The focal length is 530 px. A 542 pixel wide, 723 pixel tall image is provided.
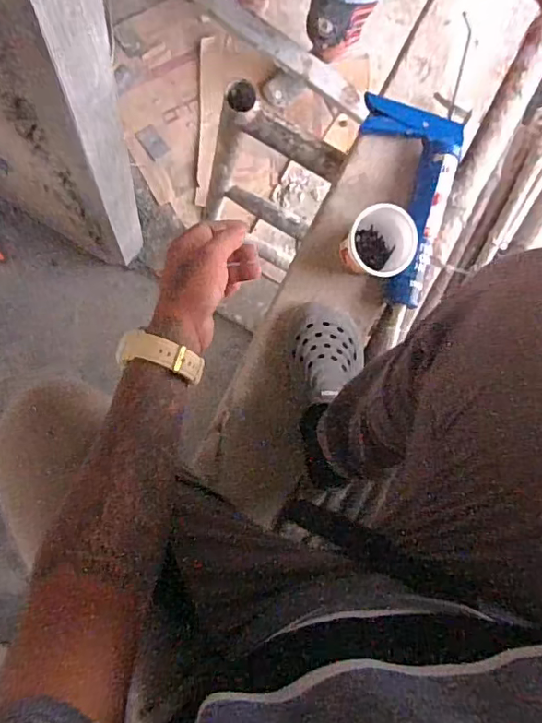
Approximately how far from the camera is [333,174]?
85.8 centimetres

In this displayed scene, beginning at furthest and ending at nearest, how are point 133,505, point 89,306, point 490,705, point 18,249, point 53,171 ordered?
point 89,306 → point 18,249 → point 53,171 → point 133,505 → point 490,705

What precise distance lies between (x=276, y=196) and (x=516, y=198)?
1314 millimetres

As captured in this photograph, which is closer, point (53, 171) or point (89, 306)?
point (53, 171)

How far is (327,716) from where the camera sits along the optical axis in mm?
254

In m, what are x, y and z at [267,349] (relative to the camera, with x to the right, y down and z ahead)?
(-0.006, -0.017, 0.797)

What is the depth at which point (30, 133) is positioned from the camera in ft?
3.11

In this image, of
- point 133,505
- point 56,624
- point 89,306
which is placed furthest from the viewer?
point 89,306

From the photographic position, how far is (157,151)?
78.92 inches

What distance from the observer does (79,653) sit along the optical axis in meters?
0.35

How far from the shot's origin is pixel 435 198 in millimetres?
801

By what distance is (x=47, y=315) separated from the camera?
208.6 cm

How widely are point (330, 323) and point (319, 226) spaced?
158 mm

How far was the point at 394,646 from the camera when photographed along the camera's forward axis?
42.1 centimetres

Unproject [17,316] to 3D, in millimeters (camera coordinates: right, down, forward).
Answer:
(-991, -173, 2028)

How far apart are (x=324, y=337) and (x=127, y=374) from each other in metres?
0.38

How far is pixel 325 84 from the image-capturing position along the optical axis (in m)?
1.96

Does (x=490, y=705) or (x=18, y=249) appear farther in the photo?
(x=18, y=249)

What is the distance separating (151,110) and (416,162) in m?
1.47

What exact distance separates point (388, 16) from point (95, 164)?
1526 mm

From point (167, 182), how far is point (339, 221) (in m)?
1.34

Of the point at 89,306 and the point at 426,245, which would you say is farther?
the point at 89,306

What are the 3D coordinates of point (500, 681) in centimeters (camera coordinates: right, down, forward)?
(11.2, 15.6, 25.3)
